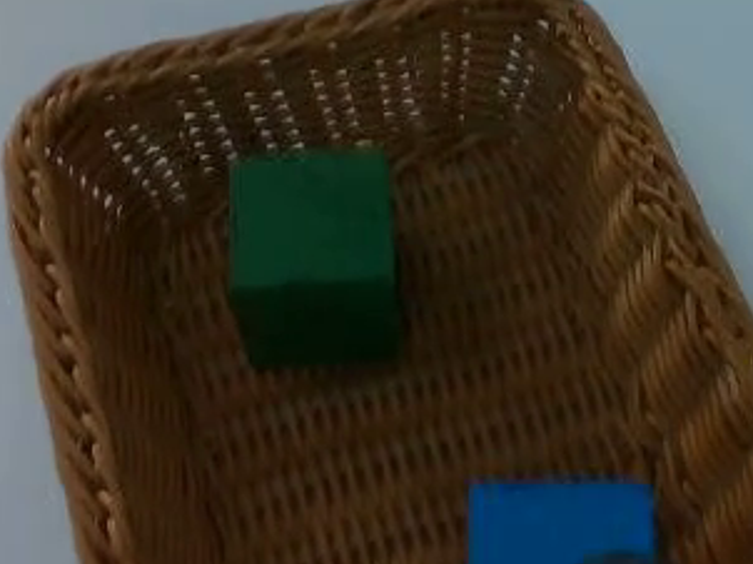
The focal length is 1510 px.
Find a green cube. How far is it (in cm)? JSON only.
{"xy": [312, 293], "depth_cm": 45.1}
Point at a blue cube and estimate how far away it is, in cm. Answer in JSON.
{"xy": [529, 530], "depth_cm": 40.3}
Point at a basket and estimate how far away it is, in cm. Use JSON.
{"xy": [270, 522], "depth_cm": 45.9}
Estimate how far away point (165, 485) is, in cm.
43.9
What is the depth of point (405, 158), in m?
0.531
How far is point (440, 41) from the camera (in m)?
0.511
